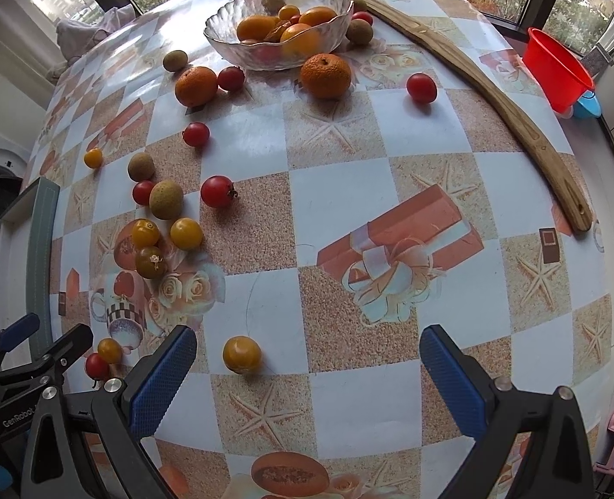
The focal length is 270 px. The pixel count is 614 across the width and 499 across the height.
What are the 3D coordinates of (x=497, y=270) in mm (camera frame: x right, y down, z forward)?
(121, 13, 137)

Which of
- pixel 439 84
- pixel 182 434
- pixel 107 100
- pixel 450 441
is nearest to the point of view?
pixel 450 441

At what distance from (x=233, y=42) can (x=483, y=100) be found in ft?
0.76

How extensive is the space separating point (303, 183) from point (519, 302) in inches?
6.47

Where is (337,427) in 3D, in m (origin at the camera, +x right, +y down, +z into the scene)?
(0.019, 0.108, 0.135)

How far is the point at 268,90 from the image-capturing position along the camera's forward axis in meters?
0.19

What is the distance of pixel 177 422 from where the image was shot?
14.8 cm

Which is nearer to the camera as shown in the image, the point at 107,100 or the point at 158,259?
the point at 158,259

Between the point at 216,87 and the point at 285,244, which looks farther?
the point at 216,87

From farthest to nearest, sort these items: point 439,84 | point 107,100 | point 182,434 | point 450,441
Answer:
point 107,100, point 439,84, point 182,434, point 450,441

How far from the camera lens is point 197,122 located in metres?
0.17

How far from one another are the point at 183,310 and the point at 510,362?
0.22 metres

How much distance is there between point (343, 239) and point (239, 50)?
0.16m

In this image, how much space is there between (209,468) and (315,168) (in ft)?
0.75

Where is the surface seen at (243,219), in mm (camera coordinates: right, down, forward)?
(-41, -20, 169)

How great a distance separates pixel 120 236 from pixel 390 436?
0.820ft

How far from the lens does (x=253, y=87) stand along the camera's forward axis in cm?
19.1

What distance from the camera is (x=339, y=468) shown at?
127 mm

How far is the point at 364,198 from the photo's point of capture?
0.522 feet

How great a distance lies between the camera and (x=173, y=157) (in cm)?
18.9

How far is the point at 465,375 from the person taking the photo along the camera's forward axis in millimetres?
69

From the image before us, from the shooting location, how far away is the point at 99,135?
220 mm

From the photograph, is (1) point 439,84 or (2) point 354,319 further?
(1) point 439,84
